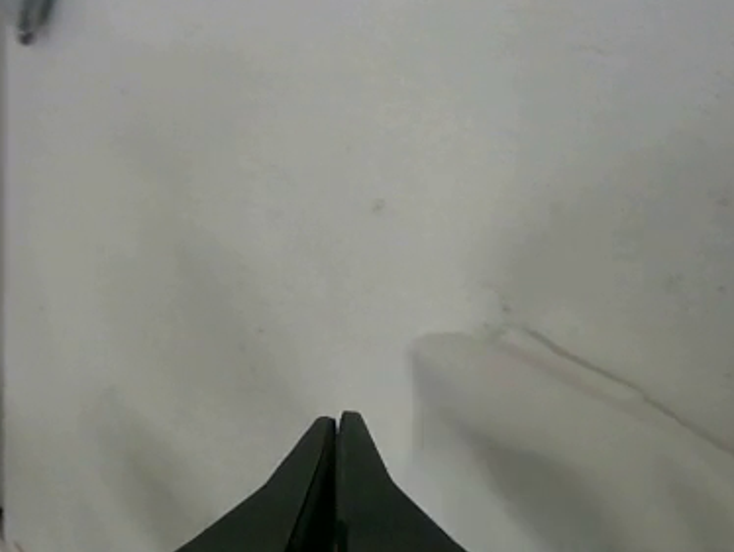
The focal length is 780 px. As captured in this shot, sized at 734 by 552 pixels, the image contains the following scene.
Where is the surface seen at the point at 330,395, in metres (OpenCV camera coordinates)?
(-0.012, 0.038, 0.245)

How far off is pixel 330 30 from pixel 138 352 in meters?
0.193

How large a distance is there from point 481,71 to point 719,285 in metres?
0.079

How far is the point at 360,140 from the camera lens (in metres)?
0.229

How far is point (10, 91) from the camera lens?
50.2cm

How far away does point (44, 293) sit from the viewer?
0.470 metres

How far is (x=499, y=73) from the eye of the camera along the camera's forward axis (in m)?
0.188

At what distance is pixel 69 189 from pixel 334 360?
248mm

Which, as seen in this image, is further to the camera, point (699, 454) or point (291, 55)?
point (291, 55)

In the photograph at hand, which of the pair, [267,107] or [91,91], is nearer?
[267,107]

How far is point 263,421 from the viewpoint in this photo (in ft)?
0.907

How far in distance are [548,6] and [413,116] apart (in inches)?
1.90

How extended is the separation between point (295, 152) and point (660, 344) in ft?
0.461

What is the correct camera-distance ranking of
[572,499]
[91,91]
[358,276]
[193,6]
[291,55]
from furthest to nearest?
[91,91] → [193,6] → [291,55] → [358,276] → [572,499]

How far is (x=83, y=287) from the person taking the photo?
41.7cm

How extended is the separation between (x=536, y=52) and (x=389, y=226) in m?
0.064

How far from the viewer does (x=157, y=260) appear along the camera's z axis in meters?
0.341

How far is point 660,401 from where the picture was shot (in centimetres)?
15.6

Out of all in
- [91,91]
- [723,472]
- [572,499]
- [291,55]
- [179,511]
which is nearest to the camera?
[723,472]

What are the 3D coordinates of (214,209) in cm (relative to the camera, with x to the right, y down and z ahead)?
(-5.8, -2.5, 29.9)

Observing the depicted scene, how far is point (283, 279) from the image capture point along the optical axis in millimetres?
264

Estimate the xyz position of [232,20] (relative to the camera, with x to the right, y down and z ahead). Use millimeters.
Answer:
(-48, -91, 284)

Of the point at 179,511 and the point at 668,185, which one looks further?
the point at 179,511
